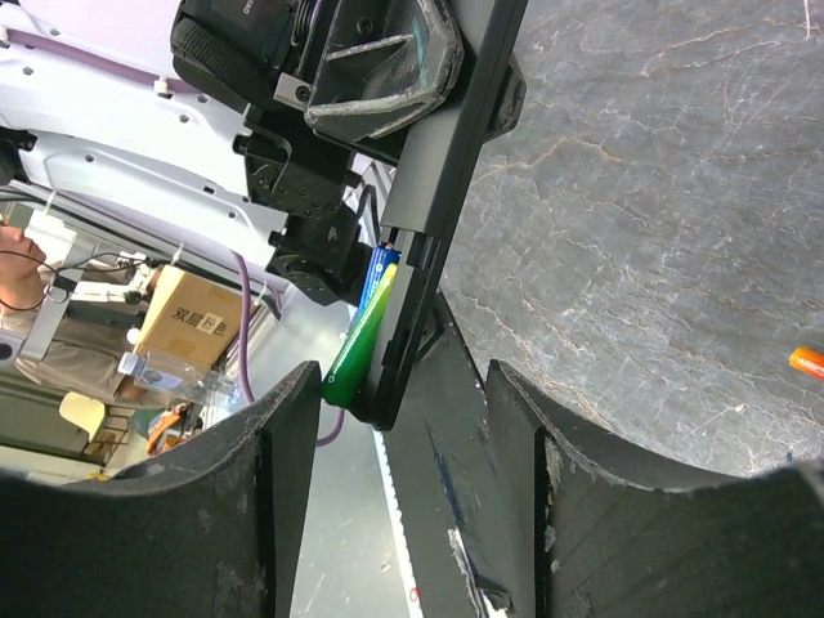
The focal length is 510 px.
finger-to-green battery seen at [344, 379] gap: 0.7 inches
finger-to-orange battery seen at [805, 359] gap: 7.4 inches
